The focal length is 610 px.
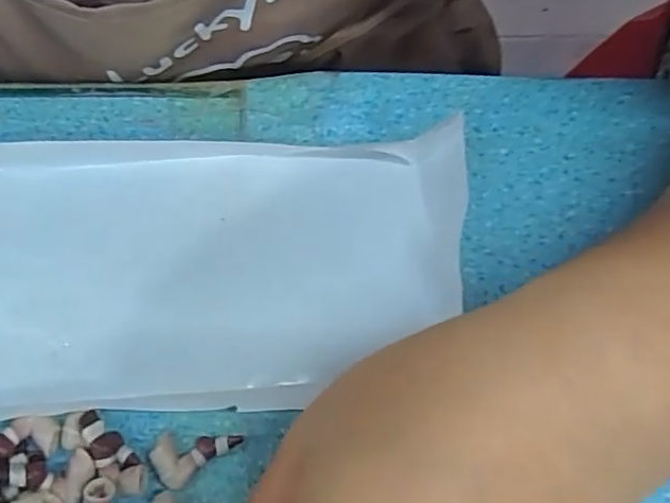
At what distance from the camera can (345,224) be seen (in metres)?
0.23

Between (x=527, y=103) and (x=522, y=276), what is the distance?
80mm

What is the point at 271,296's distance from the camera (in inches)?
8.59

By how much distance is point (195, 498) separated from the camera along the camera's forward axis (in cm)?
19.1

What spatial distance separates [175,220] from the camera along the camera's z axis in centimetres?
22.1

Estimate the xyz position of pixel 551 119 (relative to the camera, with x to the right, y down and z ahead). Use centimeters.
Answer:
(8.9, -5.6, 27.2)

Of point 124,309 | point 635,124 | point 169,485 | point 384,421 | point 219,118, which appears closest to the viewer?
point 384,421

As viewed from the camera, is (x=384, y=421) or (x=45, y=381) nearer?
(x=384, y=421)

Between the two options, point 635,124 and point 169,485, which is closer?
point 169,485

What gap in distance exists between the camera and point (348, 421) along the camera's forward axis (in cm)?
14.5

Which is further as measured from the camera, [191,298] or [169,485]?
[191,298]

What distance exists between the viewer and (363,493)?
0.13m

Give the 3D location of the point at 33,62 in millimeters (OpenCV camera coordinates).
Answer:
(-135, -85, 254)

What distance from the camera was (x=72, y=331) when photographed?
0.20m

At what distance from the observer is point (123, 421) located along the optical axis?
19.6 centimetres

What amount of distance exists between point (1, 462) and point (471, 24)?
391mm

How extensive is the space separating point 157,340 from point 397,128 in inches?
5.11

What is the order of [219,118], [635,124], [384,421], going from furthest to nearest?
[635,124]
[219,118]
[384,421]

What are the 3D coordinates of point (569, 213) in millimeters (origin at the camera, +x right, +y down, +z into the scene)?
(89, -15, 255)

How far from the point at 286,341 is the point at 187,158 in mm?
81

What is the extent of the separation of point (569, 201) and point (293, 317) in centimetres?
12.2

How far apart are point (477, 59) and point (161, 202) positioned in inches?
10.99

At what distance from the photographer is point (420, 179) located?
24.1 centimetres
